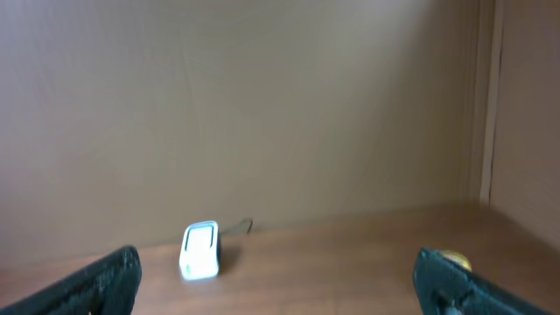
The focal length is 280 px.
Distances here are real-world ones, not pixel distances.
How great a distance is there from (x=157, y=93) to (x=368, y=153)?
589mm

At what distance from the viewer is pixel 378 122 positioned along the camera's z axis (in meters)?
0.76

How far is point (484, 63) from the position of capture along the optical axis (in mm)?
718

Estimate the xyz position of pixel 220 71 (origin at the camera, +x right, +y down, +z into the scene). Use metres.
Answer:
(-0.145, -0.215, 0.716)

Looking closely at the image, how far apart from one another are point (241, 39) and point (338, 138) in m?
0.36

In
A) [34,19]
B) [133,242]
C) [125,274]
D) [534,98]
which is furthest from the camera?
[133,242]

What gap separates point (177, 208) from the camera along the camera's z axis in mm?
837

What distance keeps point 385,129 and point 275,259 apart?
45.1 cm

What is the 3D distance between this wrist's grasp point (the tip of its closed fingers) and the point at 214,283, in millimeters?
642

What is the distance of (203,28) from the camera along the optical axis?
68.3 centimetres

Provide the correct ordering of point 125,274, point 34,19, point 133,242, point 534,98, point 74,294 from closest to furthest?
point 74,294 → point 125,274 → point 534,98 → point 34,19 → point 133,242

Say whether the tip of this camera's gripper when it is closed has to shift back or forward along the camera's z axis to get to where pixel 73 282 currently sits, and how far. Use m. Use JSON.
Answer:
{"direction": "back", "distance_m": 0.028}

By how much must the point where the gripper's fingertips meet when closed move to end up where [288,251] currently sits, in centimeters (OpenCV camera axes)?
(2.8, 21.0, 63.7)

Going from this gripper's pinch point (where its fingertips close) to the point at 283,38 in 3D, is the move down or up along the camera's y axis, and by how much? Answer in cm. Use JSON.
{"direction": "up", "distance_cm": 32.4}

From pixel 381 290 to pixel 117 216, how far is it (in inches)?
29.31

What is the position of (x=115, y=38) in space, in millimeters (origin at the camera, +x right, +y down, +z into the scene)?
(-395, -290, 688)

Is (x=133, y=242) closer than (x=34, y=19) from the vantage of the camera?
No

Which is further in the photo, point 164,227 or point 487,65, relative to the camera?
point 164,227

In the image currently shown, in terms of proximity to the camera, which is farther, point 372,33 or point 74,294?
point 372,33

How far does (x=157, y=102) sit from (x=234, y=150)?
23.6cm

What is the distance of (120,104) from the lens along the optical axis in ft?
2.43

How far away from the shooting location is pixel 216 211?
2.755ft

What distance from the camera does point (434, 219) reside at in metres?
0.76

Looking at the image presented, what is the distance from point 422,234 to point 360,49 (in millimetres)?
488

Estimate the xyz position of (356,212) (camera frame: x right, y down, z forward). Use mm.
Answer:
(235, 165, 843)

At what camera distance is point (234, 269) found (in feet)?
2.29

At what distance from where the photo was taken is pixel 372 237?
2.394ft
